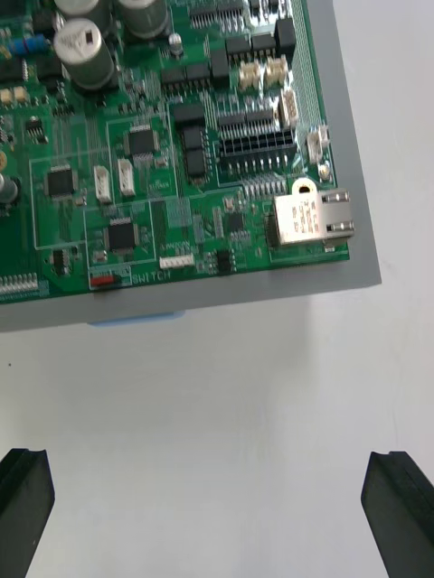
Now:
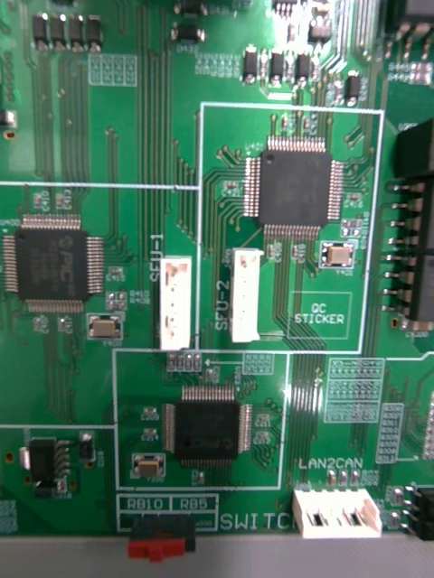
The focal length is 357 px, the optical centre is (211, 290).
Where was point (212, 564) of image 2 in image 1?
[132, 302]
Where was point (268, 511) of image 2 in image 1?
[152, 271]
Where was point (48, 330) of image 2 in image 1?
[59, 207]
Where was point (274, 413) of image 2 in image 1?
[148, 226]
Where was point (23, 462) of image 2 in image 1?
[51, 262]
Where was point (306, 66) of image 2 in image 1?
[139, 104]
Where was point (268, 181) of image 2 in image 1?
[132, 141]
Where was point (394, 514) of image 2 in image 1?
[210, 266]
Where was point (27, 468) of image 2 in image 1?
[53, 264]
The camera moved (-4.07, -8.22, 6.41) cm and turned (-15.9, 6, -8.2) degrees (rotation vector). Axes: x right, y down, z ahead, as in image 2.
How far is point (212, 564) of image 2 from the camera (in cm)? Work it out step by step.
In image 1: (132, 302)
Lens distortion: too large to triangulate
Estimated depth ~ 5.9 cm
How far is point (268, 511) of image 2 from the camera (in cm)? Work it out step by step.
In image 1: (152, 271)
Lens distortion: small
With the camera's turn undone = (152, 271) rotated by (15.9, -6, 8.2) degrees = (119, 154)
Disparity in y = 154 - 511 = -357 px
Pixels from centre = 154 - 290 = -136 px
Depth = (focal length * move down - pixels from centre * move ahead) / disparity = (357 * (-8.22) - (-136) * 6.41) / (-357) = (-2934.54 - (-871.76)) / (-357) = -2062.78 / (-357) = 5.8 cm
